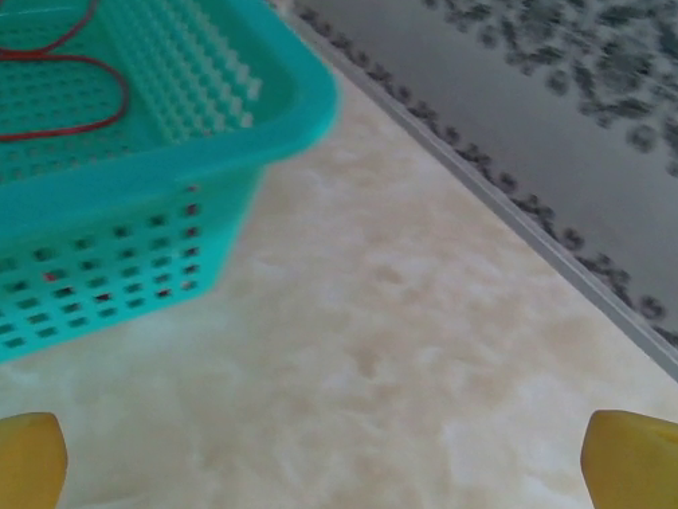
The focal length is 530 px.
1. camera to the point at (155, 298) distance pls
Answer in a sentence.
It's about 20.4 cm away.
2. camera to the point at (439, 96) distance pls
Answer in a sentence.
It's about 39.5 cm away.
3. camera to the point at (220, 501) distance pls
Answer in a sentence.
It's about 17.6 cm away.
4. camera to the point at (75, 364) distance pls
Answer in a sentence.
It's about 20.1 cm away.
